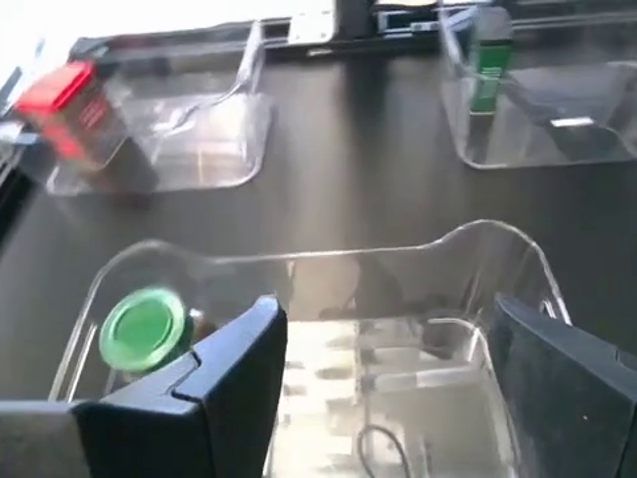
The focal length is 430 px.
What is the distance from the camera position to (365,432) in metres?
0.282

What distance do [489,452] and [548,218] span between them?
7.85 inches

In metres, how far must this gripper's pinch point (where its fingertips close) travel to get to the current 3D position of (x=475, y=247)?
0.166

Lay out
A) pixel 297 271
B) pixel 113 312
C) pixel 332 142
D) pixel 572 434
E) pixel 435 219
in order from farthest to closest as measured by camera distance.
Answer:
1. pixel 332 142
2. pixel 435 219
3. pixel 297 271
4. pixel 113 312
5. pixel 572 434

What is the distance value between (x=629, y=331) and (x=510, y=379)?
0.900ft

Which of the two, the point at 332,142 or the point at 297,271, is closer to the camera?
the point at 297,271

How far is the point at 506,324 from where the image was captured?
9.1cm

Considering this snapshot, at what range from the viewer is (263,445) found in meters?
0.086

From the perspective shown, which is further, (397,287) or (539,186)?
(539,186)

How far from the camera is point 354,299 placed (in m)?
0.305

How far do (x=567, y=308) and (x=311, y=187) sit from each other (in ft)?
0.794

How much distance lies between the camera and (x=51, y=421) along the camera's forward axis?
3.6cm

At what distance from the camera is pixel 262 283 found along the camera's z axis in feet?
0.961

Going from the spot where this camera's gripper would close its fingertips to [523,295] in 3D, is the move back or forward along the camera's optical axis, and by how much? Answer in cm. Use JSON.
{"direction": "forward", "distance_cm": 12.6}

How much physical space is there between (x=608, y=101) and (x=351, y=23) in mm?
303

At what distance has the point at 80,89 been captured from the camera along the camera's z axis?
417 millimetres

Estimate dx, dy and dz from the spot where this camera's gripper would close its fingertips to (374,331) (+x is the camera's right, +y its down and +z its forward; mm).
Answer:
(26, 49, 212)

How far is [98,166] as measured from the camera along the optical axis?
1.393 ft

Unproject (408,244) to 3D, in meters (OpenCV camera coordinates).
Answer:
(0.076, 0.005, 0.360)

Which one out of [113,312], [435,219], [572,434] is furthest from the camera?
[435,219]

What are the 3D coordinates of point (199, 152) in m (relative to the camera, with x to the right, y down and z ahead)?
(-0.109, -0.081, 0.407)

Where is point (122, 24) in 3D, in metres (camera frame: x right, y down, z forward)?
(-0.254, -0.279, 0.575)

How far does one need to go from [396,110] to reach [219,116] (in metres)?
0.186

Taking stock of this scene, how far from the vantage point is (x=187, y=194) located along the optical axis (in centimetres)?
43.3

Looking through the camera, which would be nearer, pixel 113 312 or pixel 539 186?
pixel 113 312

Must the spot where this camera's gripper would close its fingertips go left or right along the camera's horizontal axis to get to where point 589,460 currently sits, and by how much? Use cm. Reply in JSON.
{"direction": "right", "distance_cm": 2.6}

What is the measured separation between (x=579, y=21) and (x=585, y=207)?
266 millimetres
